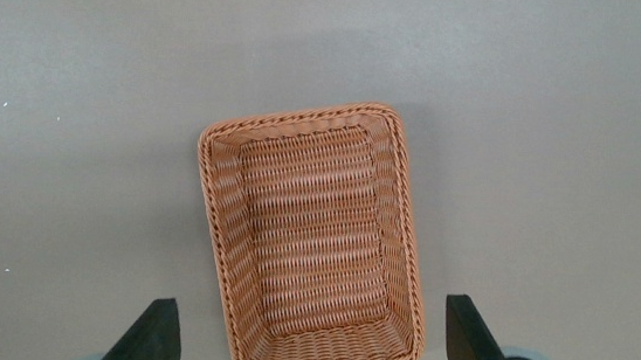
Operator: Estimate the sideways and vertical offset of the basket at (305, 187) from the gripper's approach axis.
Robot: To line the gripper up with the basket at (305, 187) in its own frame, it should move 0.034 m to the left and 0.052 m down.
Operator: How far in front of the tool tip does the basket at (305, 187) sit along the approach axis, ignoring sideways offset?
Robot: The basket at (305, 187) lies ahead of the gripper tips, along the gripper axis, by 0.424 m.
